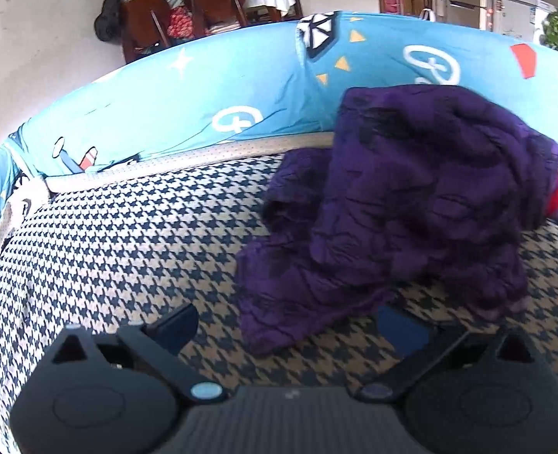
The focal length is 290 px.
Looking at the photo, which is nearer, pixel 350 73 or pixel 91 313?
pixel 91 313

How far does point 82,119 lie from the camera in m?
0.433

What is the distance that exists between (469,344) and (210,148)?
414 millimetres

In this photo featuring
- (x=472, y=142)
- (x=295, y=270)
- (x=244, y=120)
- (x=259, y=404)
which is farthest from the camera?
(x=244, y=120)

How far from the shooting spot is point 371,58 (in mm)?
323

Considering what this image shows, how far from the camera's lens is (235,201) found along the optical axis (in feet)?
1.118

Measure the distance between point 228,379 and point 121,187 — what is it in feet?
1.183

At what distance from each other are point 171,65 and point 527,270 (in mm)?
532

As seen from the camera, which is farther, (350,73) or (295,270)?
(350,73)

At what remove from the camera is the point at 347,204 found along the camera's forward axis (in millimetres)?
196

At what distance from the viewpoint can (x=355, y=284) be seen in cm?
21.2

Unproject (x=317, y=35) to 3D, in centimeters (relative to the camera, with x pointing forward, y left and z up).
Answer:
(32.2, -4.8, 25.7)

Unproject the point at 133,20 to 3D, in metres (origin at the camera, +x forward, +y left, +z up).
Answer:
(1.097, 0.790, 1.112)

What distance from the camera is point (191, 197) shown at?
0.364 metres

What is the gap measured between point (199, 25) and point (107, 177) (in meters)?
1.294

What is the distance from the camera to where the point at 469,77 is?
30.0 cm

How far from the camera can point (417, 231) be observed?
191 mm

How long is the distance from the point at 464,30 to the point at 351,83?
203 millimetres

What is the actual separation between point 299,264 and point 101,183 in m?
0.413

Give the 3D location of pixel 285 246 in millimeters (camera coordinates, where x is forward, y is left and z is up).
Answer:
(245, -6, -17)

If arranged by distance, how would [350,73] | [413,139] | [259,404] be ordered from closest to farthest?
[259,404], [413,139], [350,73]

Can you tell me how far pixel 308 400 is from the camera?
0.055 metres
